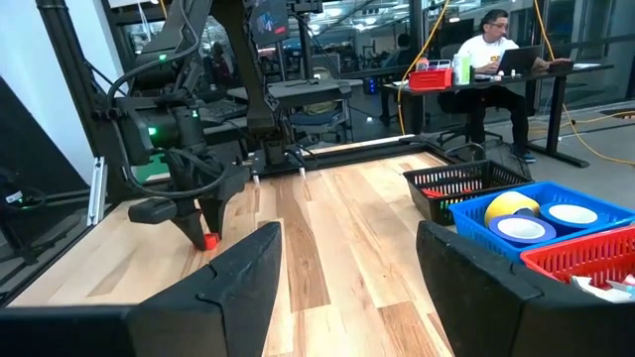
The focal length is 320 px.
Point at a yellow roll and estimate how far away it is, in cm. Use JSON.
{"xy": [512, 203], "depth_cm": 37.9}
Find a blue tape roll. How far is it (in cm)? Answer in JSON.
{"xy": [571, 218], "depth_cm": 34.5}
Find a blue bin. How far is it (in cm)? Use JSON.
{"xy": [548, 192], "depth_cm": 41.6}
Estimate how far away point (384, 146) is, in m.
0.829
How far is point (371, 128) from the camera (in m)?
3.524
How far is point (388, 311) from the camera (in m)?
0.322
